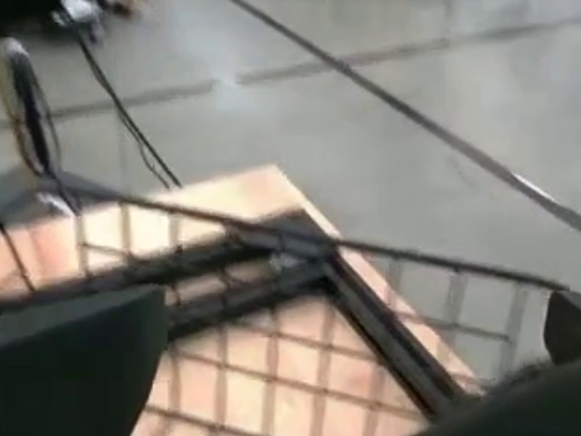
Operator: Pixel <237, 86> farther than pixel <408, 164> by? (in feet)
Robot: 1.9 feet.
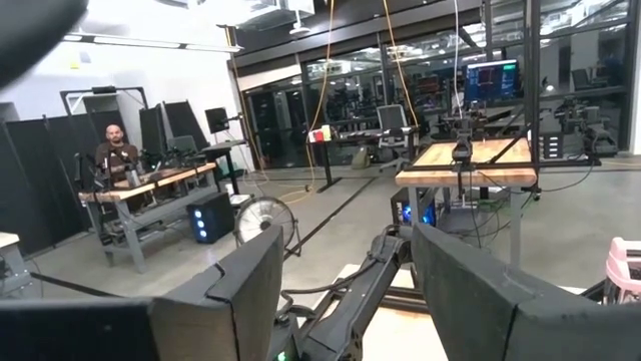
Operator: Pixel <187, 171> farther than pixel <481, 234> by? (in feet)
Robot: 2.9 feet.
